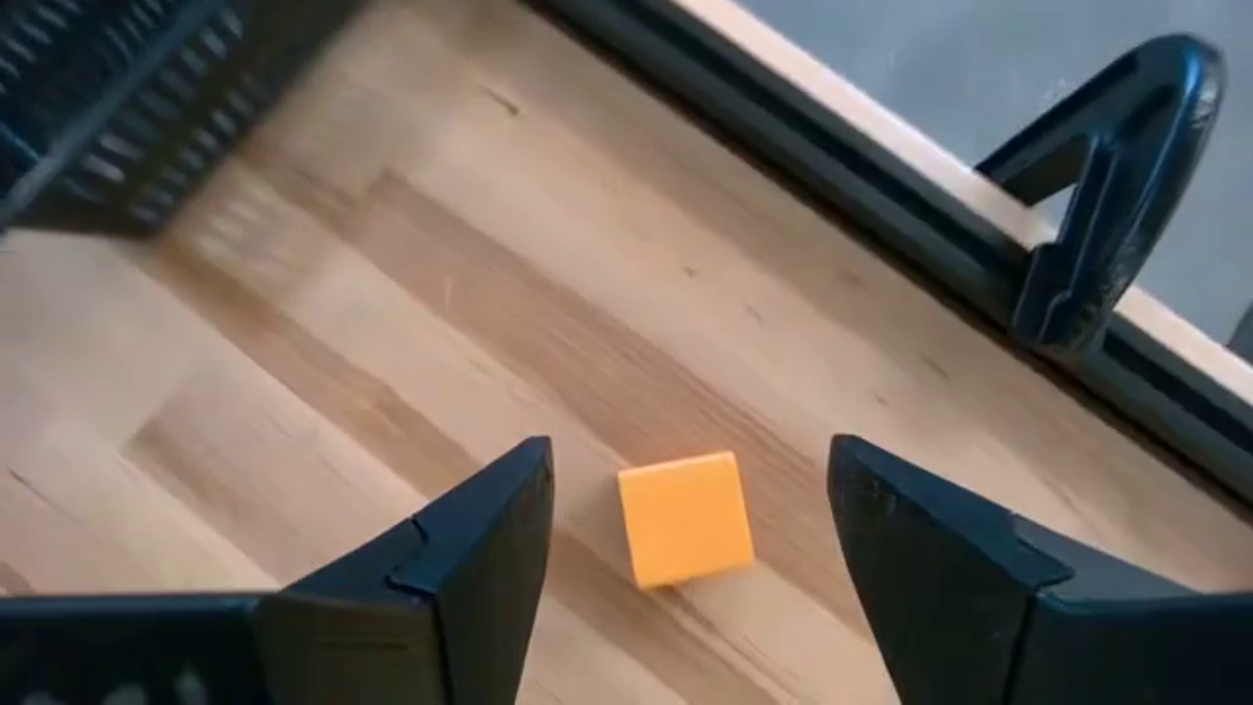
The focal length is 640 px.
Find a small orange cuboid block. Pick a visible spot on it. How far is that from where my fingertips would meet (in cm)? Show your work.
Where the fingertips would meet: at (702, 463), depth ≈ 10.9 cm
Small orange cuboid block: at (686, 512), depth ≈ 15.9 cm
Ahead = object depth - fingertip depth = 15.9 - 10.9 = 5.0 cm
Right of the fingertips ≈ 0.1 cm
Down from the fingertips ≈ 2.1 cm
Total distance = √(ahead² + right² + down²) = √(5.0² + 0.1² + 2.1²) = 5.4 cm
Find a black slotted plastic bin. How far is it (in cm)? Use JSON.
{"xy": [141, 79], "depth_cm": 15.3}
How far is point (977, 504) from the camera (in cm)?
7.7
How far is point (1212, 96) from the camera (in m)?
0.16
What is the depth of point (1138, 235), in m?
0.16
